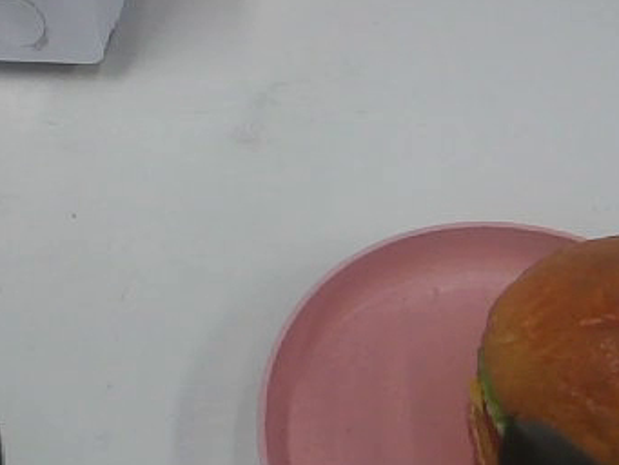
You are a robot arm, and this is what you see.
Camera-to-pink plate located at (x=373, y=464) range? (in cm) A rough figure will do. The depth is 37 cm.
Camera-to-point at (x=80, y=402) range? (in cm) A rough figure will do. The depth is 39 cm.
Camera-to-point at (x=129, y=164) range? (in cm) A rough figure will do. The depth is 48 cm.
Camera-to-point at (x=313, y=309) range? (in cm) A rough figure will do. The depth is 39 cm.
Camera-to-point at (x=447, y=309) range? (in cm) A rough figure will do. The depth is 42 cm.
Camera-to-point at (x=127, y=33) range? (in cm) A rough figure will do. The depth is 56 cm.
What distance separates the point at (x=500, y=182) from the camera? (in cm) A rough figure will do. Somewhere near 48 cm.
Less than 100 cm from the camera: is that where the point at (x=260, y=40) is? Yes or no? yes
